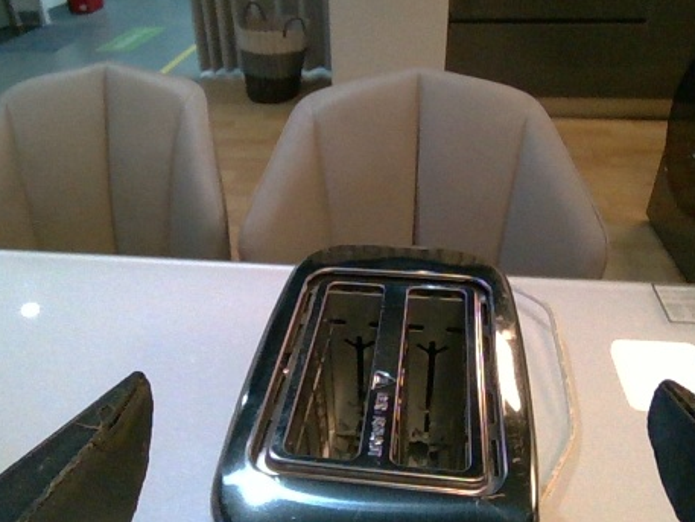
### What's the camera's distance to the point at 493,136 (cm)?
I'd say 86.1 centimeters.

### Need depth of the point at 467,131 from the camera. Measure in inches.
It's roughly 34.2 inches from the lens.

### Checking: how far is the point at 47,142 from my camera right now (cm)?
About 95.3 centimeters from the camera.

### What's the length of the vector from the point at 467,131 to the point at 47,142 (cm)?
65.1 centimeters or so.

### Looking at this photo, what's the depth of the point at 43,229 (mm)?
Roughly 990 millimeters.

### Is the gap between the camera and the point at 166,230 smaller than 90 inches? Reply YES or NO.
YES.

